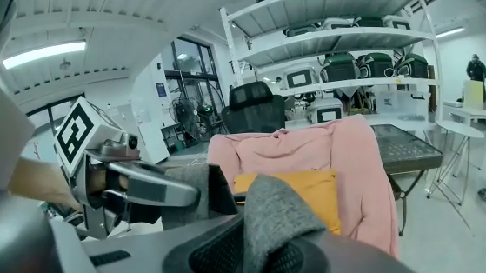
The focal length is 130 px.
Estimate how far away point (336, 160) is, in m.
0.396
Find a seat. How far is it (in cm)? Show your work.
Location: (254, 109)
Endpoints: (224, 108), (284, 106)
Size in the image = √((284 − 224)² + (108 − 106)²) = 60 px
Actual size ≈ 50.1 cm
Depth = focal length × actual size ÷ size in the image = 130 × 50.1 ÷ 60 = 108.5 cm
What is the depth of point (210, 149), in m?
0.569
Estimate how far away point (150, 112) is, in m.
3.097
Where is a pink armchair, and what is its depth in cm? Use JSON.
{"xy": [343, 145], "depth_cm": 38.3}
